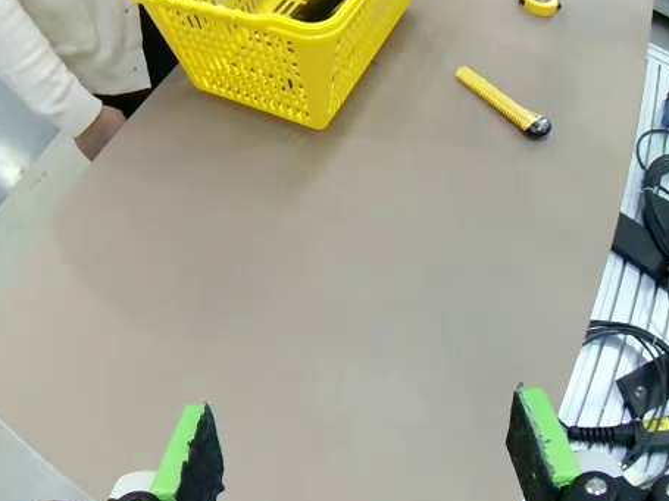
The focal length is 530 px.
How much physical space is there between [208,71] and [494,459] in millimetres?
512

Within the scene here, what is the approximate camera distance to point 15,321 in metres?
0.520

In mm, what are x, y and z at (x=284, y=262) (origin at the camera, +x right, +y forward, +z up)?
(-51, 542, -12)

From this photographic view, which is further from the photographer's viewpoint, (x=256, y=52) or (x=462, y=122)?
(x=462, y=122)

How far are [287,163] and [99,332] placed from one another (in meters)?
0.278

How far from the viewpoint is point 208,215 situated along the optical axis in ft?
1.872

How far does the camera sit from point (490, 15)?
27.85 inches

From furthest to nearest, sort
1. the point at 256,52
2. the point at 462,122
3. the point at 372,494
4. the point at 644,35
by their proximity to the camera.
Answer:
the point at 644,35, the point at 462,122, the point at 256,52, the point at 372,494

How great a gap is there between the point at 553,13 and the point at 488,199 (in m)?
0.370

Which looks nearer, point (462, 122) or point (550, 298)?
point (550, 298)

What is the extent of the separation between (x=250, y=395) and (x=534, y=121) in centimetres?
44.5

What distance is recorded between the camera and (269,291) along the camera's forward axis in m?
0.528

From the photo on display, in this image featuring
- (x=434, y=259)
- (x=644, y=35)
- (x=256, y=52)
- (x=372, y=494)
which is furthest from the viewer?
(x=644, y=35)

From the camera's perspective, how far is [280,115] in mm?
612

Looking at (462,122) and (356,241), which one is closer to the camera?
(356,241)

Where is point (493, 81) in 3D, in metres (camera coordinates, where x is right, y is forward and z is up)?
(0.206, 0.648, 0.220)

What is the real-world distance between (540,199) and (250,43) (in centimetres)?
35.4

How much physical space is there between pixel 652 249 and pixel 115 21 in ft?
2.753

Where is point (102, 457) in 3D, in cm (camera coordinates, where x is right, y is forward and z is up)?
(-22.6, 45.7, -20.1)

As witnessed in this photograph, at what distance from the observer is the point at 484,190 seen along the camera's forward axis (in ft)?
1.882

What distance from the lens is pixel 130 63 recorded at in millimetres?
744

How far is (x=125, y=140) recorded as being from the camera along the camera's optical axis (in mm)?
622

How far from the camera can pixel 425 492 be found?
0.435 meters
